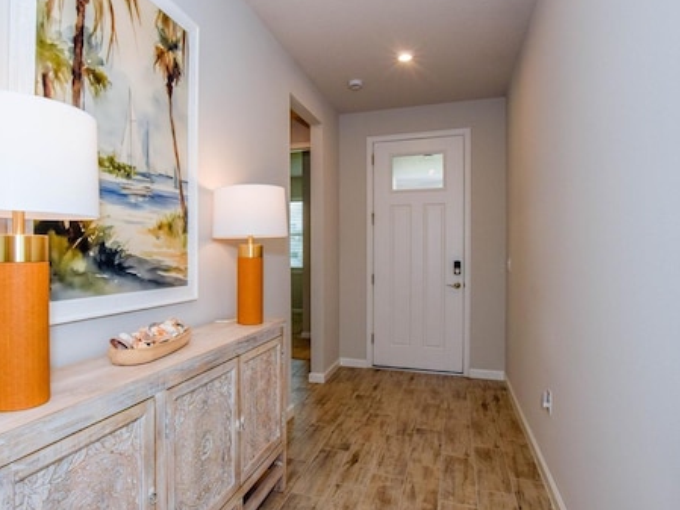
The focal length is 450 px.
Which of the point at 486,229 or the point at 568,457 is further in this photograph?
the point at 486,229

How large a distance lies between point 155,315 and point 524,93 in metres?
2.75

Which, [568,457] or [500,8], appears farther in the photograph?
[500,8]

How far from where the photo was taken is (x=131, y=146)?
5.12 ft

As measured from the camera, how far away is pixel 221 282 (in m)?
2.26

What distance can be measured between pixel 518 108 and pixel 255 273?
2.44m

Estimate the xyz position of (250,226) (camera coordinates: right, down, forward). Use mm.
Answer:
(-423, -134, 2046)

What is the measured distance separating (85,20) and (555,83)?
6.65ft

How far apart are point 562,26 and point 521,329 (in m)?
1.95

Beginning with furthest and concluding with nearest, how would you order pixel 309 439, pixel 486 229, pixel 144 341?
pixel 486 229, pixel 309 439, pixel 144 341

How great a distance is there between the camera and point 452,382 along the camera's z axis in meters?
4.25

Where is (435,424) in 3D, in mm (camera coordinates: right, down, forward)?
(634, 1167, 3184)

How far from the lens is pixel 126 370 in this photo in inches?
48.6

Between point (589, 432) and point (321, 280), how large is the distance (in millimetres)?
2680

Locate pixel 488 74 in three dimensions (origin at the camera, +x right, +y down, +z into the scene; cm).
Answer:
(115, -144, 376)

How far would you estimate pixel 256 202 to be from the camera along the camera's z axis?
2.06 m

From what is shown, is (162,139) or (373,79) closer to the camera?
(162,139)

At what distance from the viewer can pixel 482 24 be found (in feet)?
9.67

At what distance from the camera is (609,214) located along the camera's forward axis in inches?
59.2

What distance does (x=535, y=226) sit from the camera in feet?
9.12

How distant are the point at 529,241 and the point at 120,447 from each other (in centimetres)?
264

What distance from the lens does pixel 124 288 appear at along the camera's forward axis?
1.53 meters

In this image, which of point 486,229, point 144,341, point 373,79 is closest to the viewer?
point 144,341
